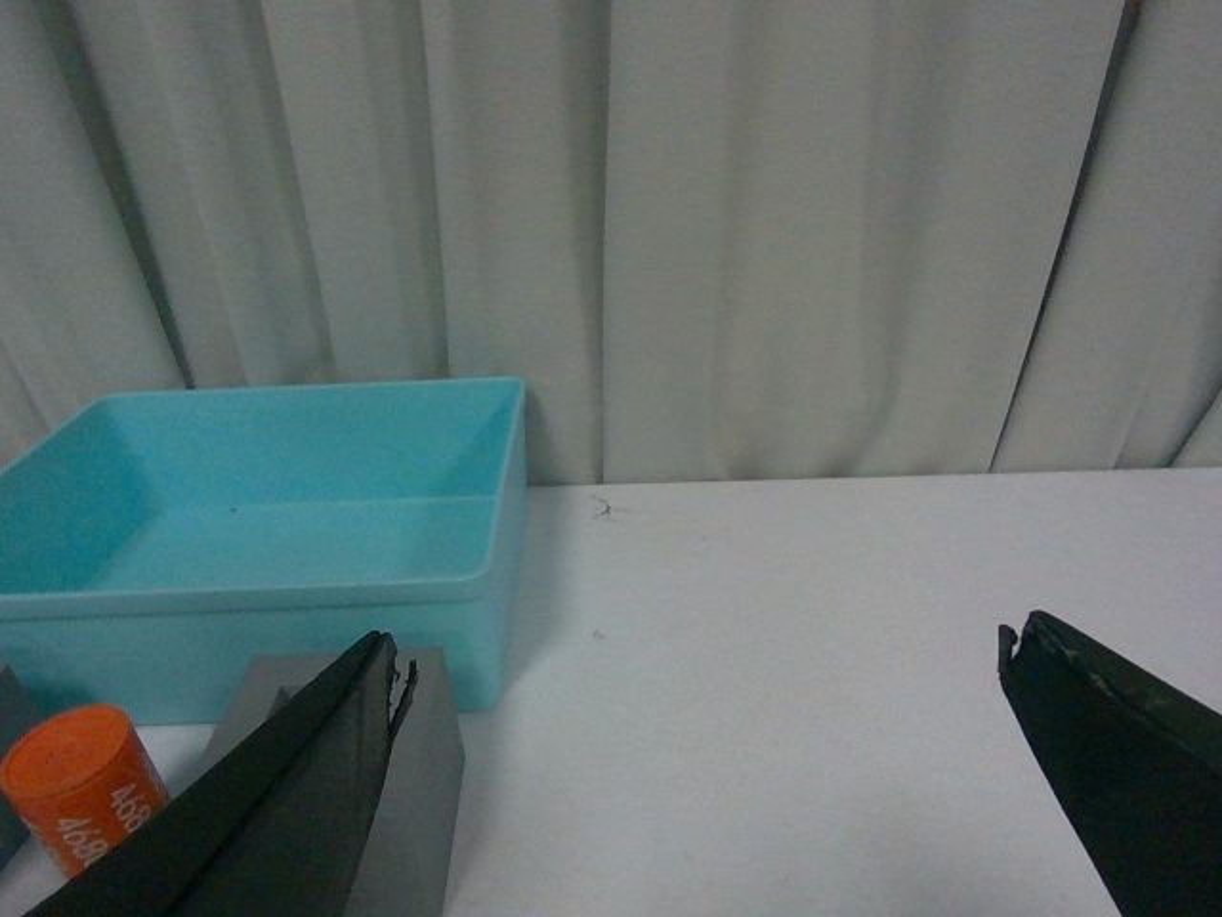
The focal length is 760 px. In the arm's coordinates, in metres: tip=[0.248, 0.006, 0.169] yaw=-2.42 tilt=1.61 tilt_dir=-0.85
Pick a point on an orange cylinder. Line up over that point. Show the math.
Orange cylinder: at (79, 778)
Where the gripper would land: below the image
Error right in the image ≈ -0.225 m
Error up in the image ≈ 0.130 m
Image right, in the arm's axes = (cos(yaw), sin(yaw)) = (cos(-2.42), sin(-2.42)) = (-0.751, -0.661)
Image up, in the arm's axes = (-sin(yaw), cos(yaw)) = (0.661, -0.751)
Move = error right × image right + error up × image up = -0.225 × (-0.751, -0.661) + 0.130 × (0.661, -0.751) = (0.255, 0.051) m
Goal = tip + move = (0.248, 0.006) + (0.255, 0.051) = (0.503, 0.057) m
Distance to move = √(0.255² + 0.051²) = 0.260 m
Already lined up (within 0.02 m)? 0.260 ≥ 0.02, so no
